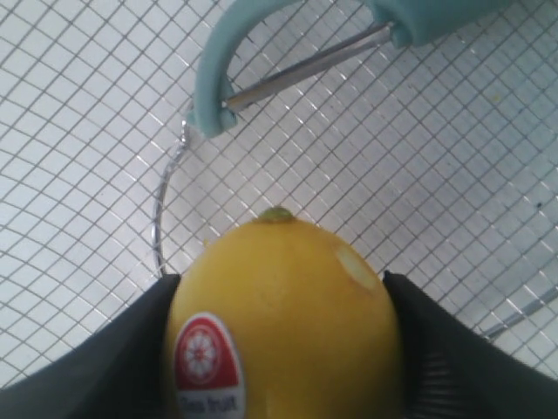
Query: how far is the red-and-white sticker seen at (x=207, y=361) off the gripper centerline, left or right (cm)?
Result: left: 1.6 cm
Query: Work out how far the gripper fingertips are from the lemon seen at (x=283, y=305).
[1] 3.1 cm [2] 1.5 cm
Result: 1
